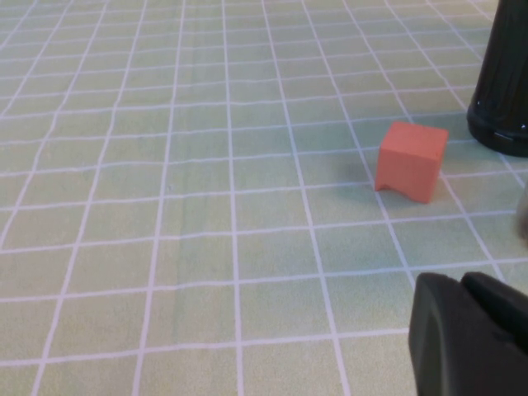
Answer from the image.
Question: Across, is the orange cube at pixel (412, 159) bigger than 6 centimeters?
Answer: Nope.

